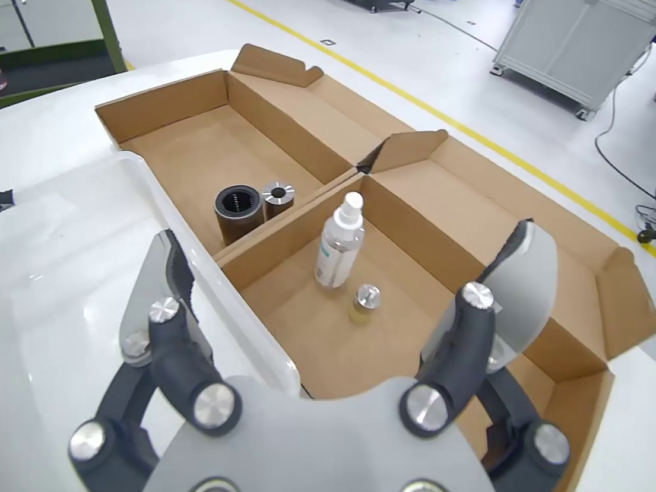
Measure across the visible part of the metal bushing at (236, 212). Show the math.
Actual size ≈ 4.6 cm
Edges: (217, 219), (261, 205)
Size in pixels = √((261 − 217)² + (219 − 205)²) = 46 px
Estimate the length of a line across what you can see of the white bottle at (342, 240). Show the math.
Actual size ≈ 3.8 cm
Edges: (322, 236), (361, 244)
Size in pixels = √((361 − 322)² + (244 − 236)²) = 40 px
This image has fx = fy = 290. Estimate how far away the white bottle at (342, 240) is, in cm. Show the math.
Distance from the camera = focal length × actual size / size in pixels = 290 × 3.8 / 40 = 27.6 cm
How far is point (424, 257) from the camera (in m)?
0.354
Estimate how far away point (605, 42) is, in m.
1.699
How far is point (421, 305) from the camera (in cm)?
33.0
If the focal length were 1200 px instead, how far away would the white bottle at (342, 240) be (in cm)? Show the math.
Distance from the camera = focal length × actual size / size in pixels = 1200 × 3.8 / 40 = 114.0 cm
